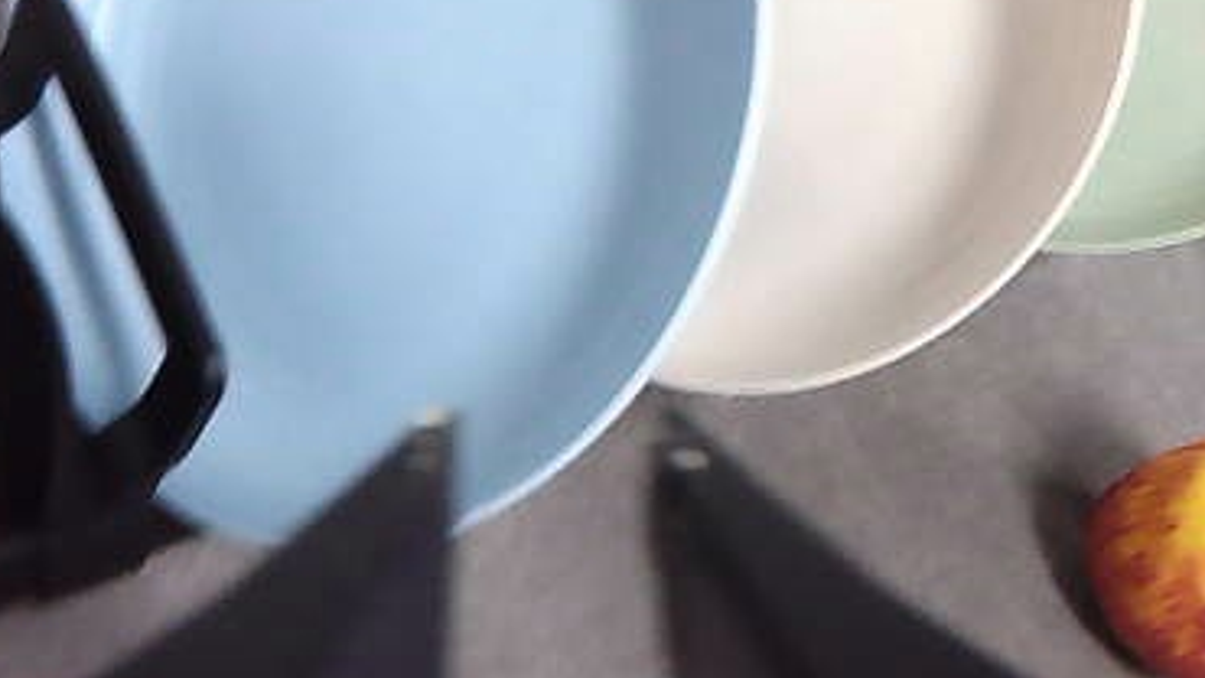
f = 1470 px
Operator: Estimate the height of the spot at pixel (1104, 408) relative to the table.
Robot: 0.0 centimetres
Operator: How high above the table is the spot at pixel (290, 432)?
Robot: 4.2 centimetres
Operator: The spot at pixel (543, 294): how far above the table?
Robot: 9.9 centimetres
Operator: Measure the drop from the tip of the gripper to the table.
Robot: 22.2 centimetres
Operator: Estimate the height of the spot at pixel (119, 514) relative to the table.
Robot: 2.4 centimetres
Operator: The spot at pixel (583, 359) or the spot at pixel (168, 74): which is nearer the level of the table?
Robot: The spot at pixel (168, 74)
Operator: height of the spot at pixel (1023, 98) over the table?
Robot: 13.5 centimetres
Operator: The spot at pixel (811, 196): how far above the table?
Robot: 7.9 centimetres
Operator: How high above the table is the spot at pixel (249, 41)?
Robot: 6.9 centimetres
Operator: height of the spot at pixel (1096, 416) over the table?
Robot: 0.0 centimetres
